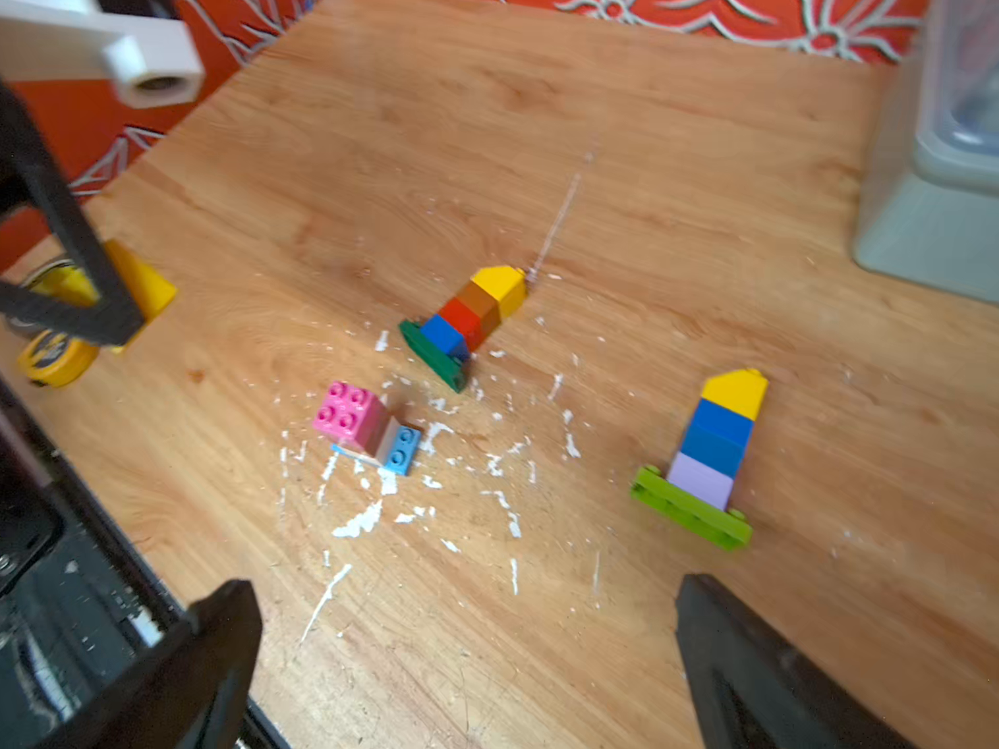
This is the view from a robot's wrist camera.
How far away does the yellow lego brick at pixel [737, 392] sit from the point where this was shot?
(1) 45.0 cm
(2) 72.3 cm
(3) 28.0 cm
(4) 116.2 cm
3
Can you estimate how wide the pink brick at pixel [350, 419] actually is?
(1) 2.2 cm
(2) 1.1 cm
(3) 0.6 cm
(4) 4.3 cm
4
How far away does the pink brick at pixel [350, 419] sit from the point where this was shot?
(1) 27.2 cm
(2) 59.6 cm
1
